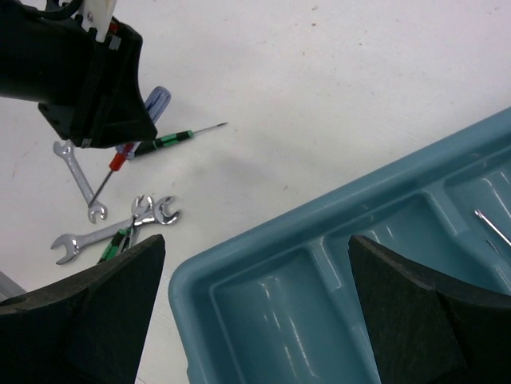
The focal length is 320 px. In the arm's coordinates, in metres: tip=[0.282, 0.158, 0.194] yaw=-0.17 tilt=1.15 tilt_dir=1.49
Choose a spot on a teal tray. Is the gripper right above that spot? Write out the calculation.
Teal tray: at (263, 240)
Spot straight below the gripper: (293, 270)
Offset right in the image ≈ -0.017 m
Offset up in the image ≈ 0.020 m
Image right, in the arm's axes = (cos(yaw), sin(yaw)) = (cos(-0.17), sin(-0.17)) = (0.986, -0.169)
Image up, in the arm's axes = (-sin(yaw), cos(yaw)) = (0.169, 0.986)
Move = offset right × image right + offset up × image up = -0.017 × (0.986, -0.169) + 0.020 × (0.169, 0.986) = (-0.013, 0.023) m
New position = tip + move = (0.282, 0.158) + (-0.013, 0.023) = (0.269, 0.181) m
Length of the move = √((-0.013)² + 0.023²) = 0.026 m
Lined up (within 0.02 m)? 0.026 ≥ 0.02, so no
